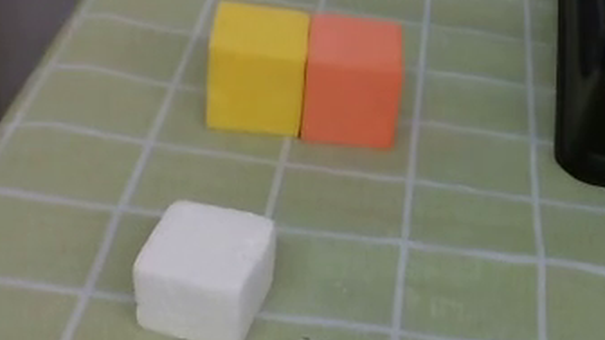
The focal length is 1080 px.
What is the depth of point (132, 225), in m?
0.368
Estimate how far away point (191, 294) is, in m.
0.319
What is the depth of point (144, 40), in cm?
45.8
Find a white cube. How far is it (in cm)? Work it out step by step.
Position in the image: (204, 274)
Edges: (137, 256), (270, 289)
Span in the image = sqrt((270 - 137)^2 + (289 - 256)^2) = 137 px
Actual span: about 4.3 cm
Distance = focal length * actual span / span in the image = 1080 * 4.3 / 137 = 33.9 cm
